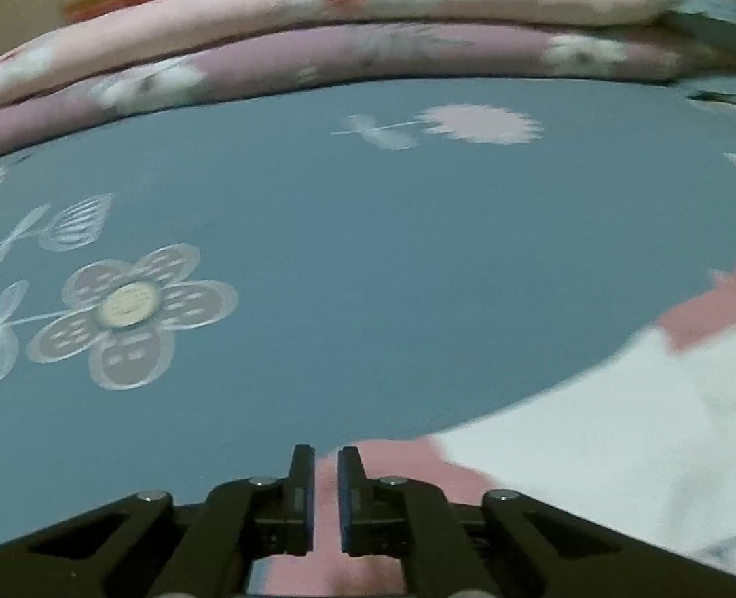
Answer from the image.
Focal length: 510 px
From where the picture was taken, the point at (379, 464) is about 10 inches away.
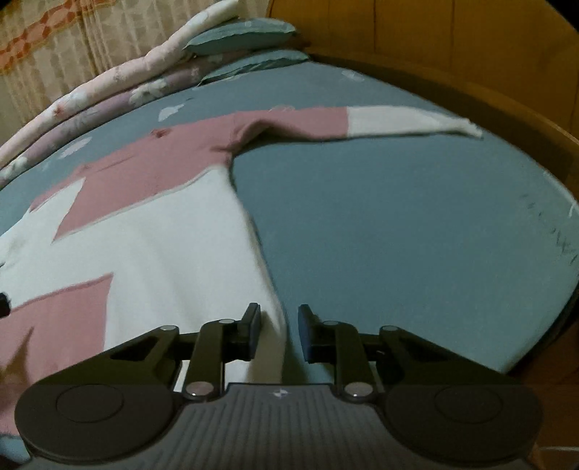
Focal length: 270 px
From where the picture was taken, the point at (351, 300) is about 6 inches away.
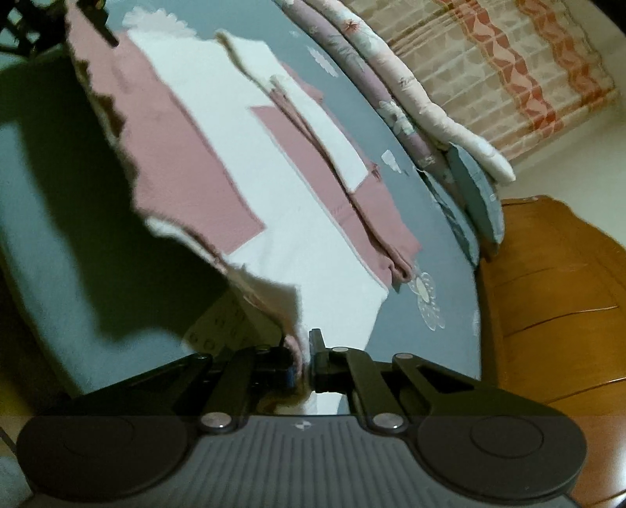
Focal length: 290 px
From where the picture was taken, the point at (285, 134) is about 13 inches away.
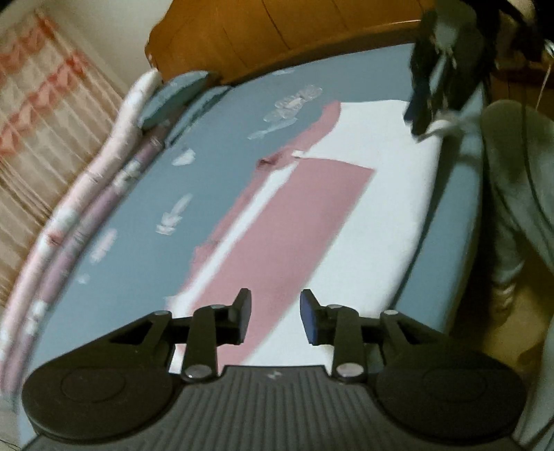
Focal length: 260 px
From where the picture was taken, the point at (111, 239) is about 27 inches away.
